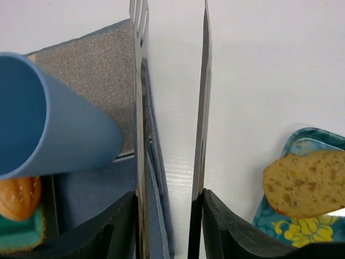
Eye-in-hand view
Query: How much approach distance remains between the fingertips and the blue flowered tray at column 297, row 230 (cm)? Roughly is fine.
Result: 3 centimeters
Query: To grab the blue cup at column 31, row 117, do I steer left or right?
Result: Left
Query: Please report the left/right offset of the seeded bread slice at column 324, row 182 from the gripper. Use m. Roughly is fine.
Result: 0.13 meters right
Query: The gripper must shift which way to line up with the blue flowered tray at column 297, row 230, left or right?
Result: Right
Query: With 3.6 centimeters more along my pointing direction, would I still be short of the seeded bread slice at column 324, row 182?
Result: Yes
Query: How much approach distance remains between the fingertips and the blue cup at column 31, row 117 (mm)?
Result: 104 millimeters
